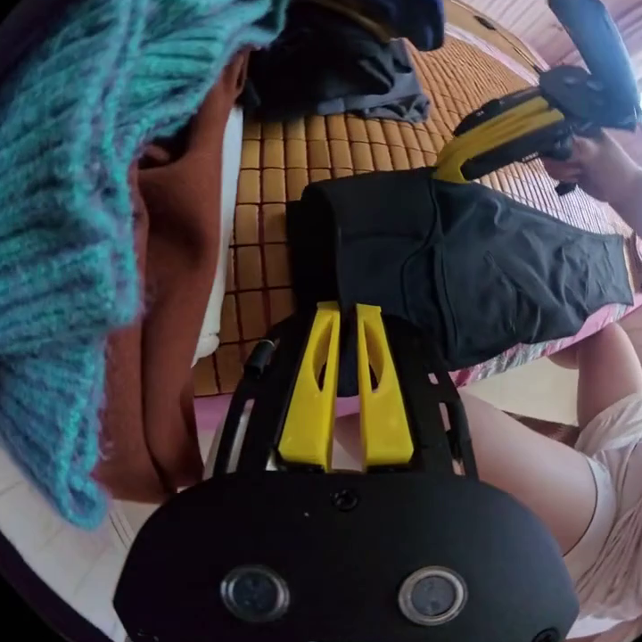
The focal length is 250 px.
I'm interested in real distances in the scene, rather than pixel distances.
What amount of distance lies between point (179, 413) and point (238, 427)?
0.090 feet

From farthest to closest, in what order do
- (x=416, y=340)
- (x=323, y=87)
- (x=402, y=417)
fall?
(x=323, y=87), (x=416, y=340), (x=402, y=417)

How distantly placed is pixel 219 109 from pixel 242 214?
0.134 m

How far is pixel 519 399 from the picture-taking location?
98.7cm

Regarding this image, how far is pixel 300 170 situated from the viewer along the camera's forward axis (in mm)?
229

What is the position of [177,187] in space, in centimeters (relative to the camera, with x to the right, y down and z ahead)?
(-5.0, -4.3, 7.1)

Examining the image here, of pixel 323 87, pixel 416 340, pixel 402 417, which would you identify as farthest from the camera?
pixel 323 87

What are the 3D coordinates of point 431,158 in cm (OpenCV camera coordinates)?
(13.9, -21.2, 26.2)

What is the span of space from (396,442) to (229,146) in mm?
213

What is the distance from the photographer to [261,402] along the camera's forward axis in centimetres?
7.6

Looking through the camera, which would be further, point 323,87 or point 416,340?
point 323,87

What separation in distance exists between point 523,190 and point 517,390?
1090mm

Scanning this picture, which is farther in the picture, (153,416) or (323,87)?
(323,87)

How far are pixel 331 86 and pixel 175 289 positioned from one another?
0.771 feet

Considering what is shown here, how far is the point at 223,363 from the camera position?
0.203 metres

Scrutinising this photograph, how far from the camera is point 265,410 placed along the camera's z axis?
0.074m

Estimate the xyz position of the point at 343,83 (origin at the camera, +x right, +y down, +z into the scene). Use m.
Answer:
(0.014, -0.227, 0.173)

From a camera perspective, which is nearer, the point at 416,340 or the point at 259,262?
the point at 416,340

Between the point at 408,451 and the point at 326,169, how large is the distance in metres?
0.261

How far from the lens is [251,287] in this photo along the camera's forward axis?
21.2 centimetres

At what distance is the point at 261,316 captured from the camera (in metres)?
0.212

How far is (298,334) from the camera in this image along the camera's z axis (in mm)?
101

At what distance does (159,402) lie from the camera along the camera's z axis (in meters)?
0.073
